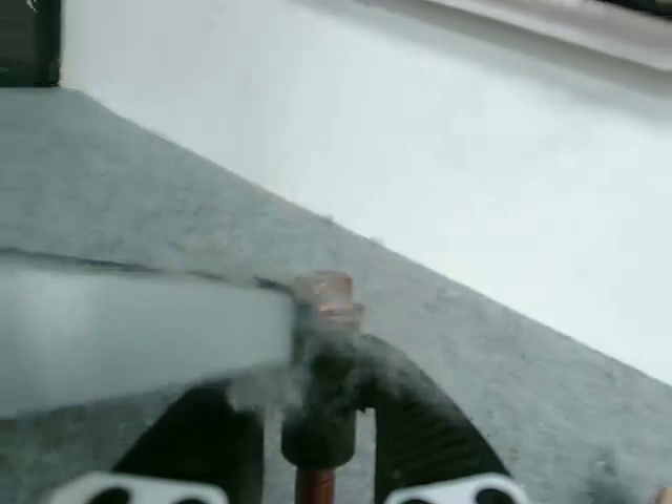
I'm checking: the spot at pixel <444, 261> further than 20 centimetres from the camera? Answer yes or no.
yes
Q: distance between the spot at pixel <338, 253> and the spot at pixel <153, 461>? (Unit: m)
0.399 metres or so.
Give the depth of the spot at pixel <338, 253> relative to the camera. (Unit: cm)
I'd estimate 47.5 centimetres.
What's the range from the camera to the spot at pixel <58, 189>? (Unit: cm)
42.7 centimetres or so.
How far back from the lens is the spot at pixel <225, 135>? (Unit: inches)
21.7 inches.
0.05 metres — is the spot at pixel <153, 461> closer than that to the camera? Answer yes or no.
no
